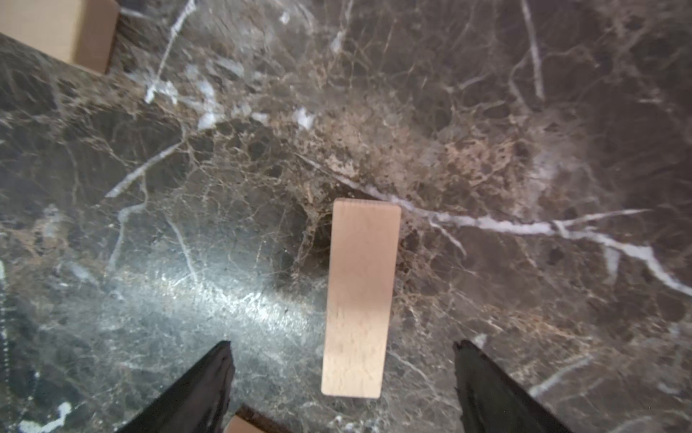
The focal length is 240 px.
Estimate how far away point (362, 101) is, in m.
0.110
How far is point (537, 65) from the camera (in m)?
0.108
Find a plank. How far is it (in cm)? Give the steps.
Location: (366, 221)
Edge pixels: (352, 396), (367, 200)
Apparent size = √((367 − 352)² + (396 − 200)²) = 197 px
Real size ≈ 9.0 cm
Depth = focal length × real size ÷ apparent size = 240 × 9.0 ÷ 197 = 11.0 cm
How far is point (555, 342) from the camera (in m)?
0.132
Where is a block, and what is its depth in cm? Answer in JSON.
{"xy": [68, 29], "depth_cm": 9.0}
